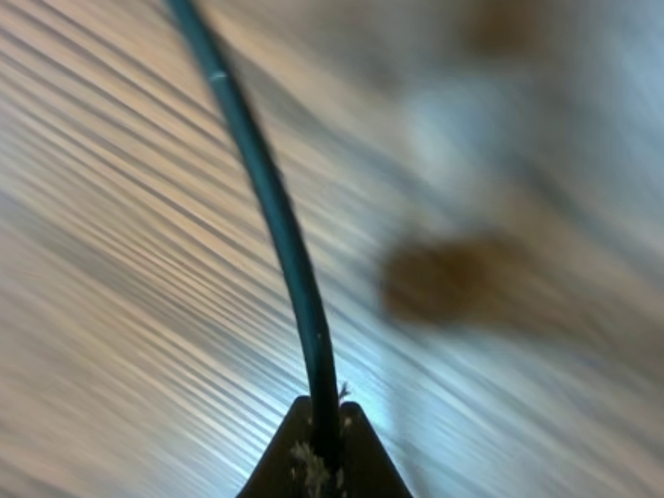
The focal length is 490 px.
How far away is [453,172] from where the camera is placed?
10.1 centimetres

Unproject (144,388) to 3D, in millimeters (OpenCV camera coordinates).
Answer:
(-58, 43, 151)

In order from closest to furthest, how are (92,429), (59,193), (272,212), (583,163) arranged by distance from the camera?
(583,163)
(272,212)
(59,193)
(92,429)

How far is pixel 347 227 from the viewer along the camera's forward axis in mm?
113

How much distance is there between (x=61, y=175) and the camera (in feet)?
0.46

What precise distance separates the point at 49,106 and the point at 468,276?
0.12 m

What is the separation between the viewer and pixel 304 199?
0.12 m

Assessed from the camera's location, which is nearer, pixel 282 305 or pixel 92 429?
pixel 282 305

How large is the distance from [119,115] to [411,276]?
8.5 cm

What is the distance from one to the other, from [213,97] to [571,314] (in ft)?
0.30

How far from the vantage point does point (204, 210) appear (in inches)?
4.93

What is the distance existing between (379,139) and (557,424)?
74 millimetres

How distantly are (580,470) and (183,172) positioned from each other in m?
0.12

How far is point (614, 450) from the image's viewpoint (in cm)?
10.5

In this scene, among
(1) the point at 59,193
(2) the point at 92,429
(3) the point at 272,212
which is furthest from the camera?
(2) the point at 92,429

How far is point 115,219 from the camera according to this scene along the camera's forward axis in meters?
0.14

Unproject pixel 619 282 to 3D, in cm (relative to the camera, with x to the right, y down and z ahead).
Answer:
(5.7, 0.7, 9.6)

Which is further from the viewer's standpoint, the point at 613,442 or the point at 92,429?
the point at 92,429

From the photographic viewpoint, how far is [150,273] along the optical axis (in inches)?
5.42

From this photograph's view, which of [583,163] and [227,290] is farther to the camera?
[227,290]

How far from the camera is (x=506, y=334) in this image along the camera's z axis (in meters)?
0.11

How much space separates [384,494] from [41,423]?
0.16 metres

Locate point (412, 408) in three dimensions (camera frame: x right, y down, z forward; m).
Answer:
(0.020, 0.039, 0.119)
